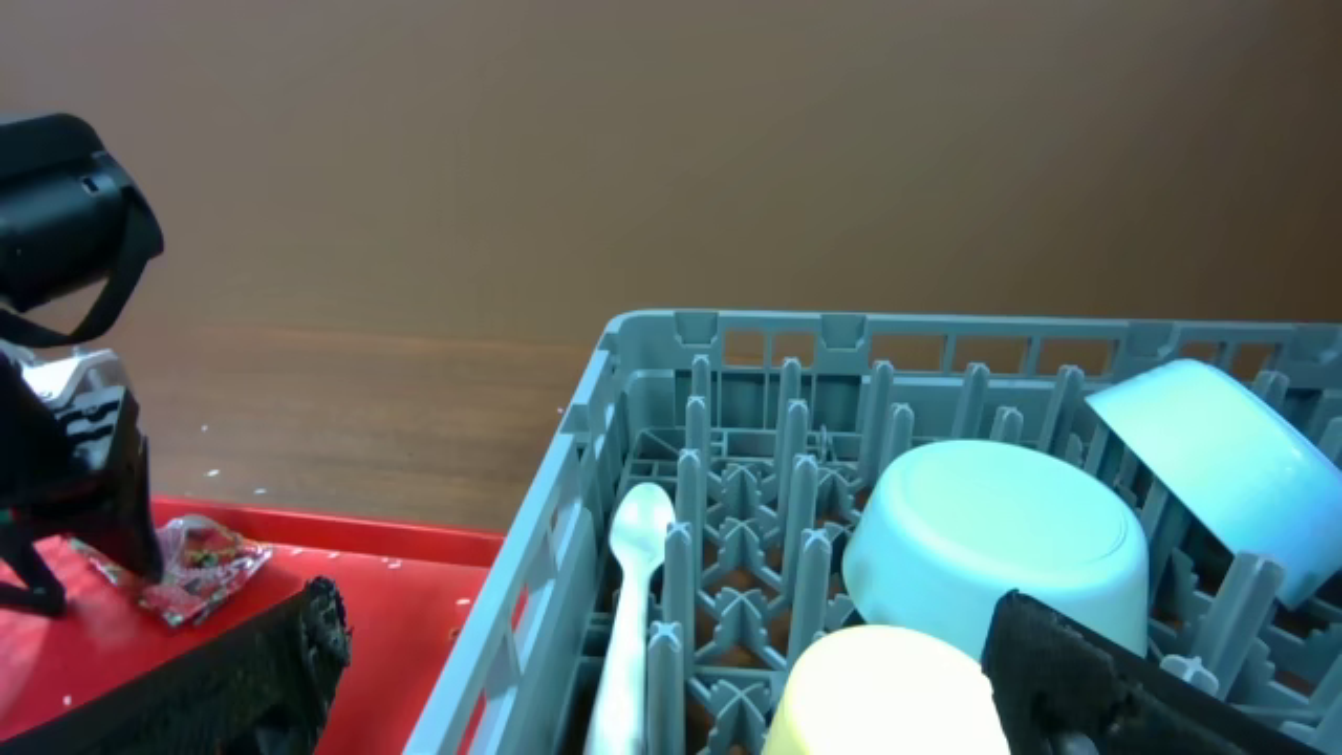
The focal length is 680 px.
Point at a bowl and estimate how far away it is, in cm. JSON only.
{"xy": [1227, 454], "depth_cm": 27.3}
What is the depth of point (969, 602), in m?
0.242
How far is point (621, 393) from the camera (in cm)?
43.0
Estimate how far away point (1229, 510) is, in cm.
26.7
